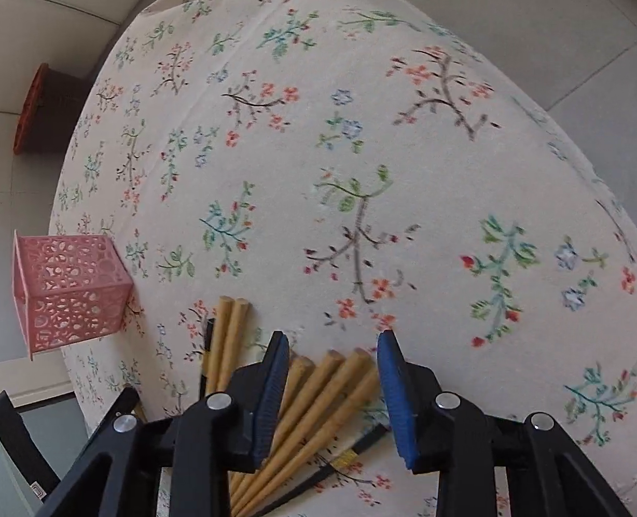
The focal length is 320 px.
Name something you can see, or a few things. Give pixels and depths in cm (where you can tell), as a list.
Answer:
- pink holder (69, 294): 18.2 cm
- black chair (23, 444)
- black chopstick (318, 478): 15.8 cm
- grey tiled floor (598, 24)

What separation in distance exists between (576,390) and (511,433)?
7.3cm

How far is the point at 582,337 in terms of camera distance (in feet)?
0.315

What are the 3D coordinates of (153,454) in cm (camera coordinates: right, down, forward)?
(-4.3, 5.0, 6.3)

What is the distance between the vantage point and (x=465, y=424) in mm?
61

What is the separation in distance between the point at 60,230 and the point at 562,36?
73.8cm

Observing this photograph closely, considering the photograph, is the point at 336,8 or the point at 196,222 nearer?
the point at 336,8

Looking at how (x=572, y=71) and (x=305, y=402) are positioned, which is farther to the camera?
(x=572, y=71)

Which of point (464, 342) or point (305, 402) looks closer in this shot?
point (464, 342)

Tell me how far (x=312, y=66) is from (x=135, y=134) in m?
0.175

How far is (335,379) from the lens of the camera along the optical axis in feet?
0.481

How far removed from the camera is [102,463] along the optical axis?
5.1cm

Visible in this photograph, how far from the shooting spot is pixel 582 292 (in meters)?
0.096

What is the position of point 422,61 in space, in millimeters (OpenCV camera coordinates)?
(47, -92, 123)

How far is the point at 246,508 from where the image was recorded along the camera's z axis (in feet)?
0.622

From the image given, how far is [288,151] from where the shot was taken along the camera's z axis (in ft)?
0.519

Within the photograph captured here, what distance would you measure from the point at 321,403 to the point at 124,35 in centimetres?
38.9

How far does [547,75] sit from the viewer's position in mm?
284
